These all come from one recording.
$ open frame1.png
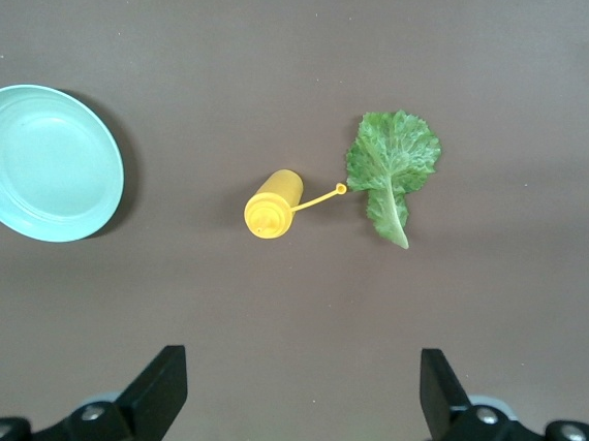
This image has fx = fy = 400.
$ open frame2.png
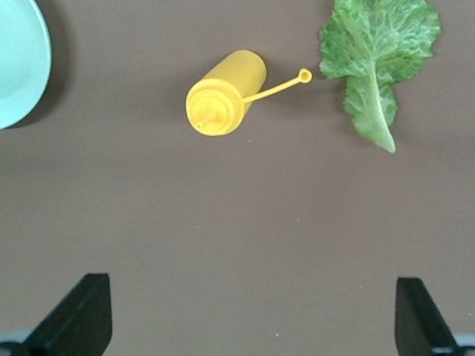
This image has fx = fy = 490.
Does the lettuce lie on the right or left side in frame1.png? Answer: right
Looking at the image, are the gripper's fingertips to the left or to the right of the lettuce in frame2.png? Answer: left
